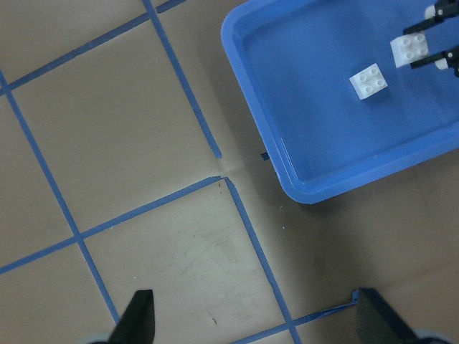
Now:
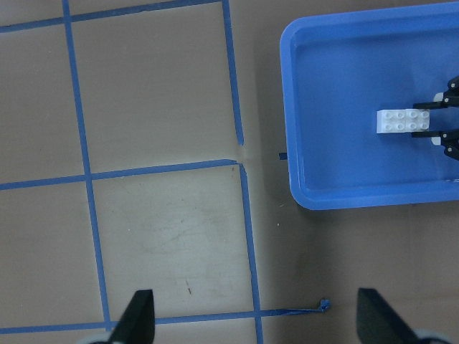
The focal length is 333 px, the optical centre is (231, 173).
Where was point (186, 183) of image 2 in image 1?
[176, 214]
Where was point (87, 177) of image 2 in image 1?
[78, 237]
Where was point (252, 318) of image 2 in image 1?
[287, 330]
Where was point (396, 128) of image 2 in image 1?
[374, 90]
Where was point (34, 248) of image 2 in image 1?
[50, 322]
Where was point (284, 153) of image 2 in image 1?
[266, 153]
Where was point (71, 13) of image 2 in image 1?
[8, 82]
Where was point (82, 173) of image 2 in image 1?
[71, 235]
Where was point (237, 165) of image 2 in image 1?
[223, 180]
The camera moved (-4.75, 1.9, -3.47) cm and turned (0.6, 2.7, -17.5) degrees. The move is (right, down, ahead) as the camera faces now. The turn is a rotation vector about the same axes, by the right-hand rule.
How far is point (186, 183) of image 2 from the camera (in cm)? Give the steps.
In image 1: (176, 214)
Lens distortion: small
Without the rotation = (176, 214) rotated by (-0.6, -2.7, 17.5) degrees = (149, 197)
Shift in x = 149 - 186 = -37 px
Pixels from centre = 149 - 231 = -82 px
Depth = (focal length * move right - pixels from centre * move ahead) / shift = (333 * (-4.75) - (-82) * (-3.47)) / (-37) = (-1581.75 - 284.54) / (-37) = -1866.29 / (-37) = 50.4 cm
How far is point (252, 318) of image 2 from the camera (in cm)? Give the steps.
In image 1: (287, 330)
Lens distortion: small
Without the rotation = (287, 330) rotated by (-0.6, -2.7, 17.5) degrees = (221, 341)
Shift in x = 221 - 252 = -31 px
Pixels from centre = 221 - 231 = -10 px
Depth = (focal length * move right - pixels from centre * move ahead) / shift = (333 * (-4.75) - (-10) * (-3.47)) / (-31) = (-1581.75 - 34.7) / (-31) = -1616.45 / (-31) = 52.1 cm
